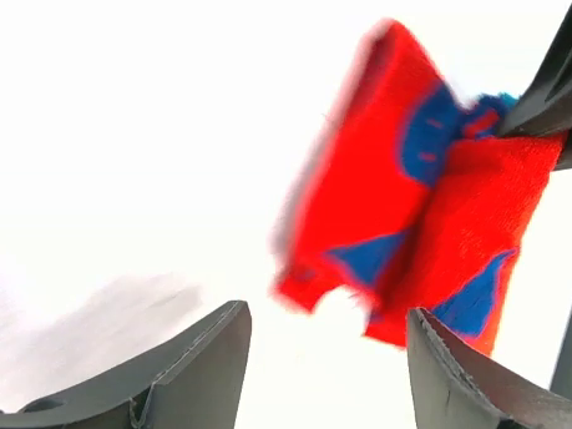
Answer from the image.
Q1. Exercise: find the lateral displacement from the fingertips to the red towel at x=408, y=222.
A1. 3.4 centimetres to the right

